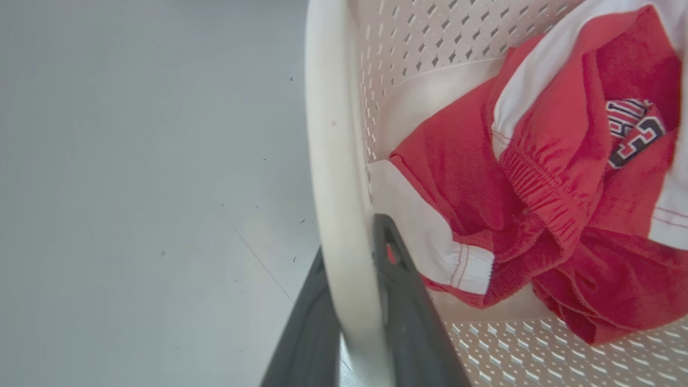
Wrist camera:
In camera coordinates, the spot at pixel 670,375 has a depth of 14.6 cm.
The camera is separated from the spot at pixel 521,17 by 17.2 cm.
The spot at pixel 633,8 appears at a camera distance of 14.3 cm.
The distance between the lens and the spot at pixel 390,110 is 21.5 cm.
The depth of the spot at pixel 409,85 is 21.2 cm.
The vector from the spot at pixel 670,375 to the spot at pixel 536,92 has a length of 16.1 cm.
